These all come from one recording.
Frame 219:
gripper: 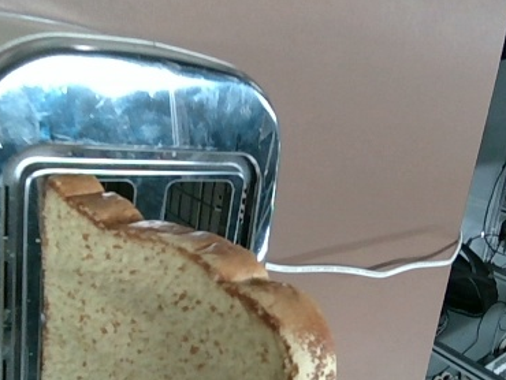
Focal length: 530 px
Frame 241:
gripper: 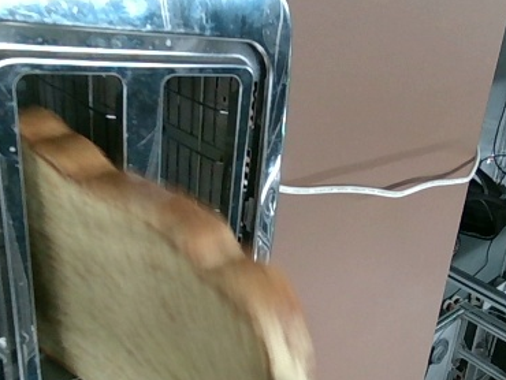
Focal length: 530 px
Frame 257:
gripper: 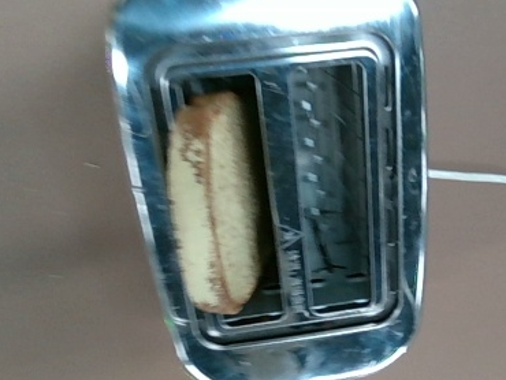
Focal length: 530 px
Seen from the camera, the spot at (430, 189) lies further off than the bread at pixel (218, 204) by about 223 mm.
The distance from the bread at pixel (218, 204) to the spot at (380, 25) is 114 mm.
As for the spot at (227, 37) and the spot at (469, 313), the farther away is the spot at (469, 313).
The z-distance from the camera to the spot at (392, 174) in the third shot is 277 mm.
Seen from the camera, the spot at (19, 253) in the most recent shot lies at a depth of 482 mm.
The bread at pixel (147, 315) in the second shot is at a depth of 191 mm.
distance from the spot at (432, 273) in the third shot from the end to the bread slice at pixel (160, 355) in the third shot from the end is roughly 643 mm
